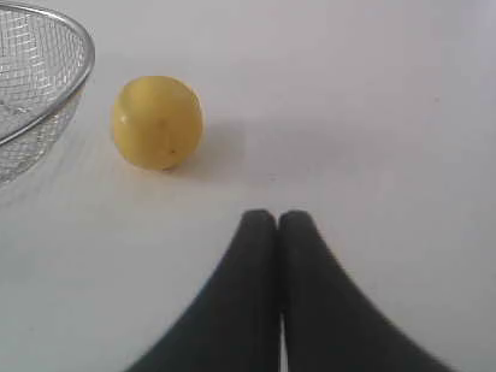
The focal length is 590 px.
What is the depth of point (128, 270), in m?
0.314
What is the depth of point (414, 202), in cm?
34.9
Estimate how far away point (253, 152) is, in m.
0.390
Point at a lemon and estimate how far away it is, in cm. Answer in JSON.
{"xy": [158, 122], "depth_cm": 34.4}
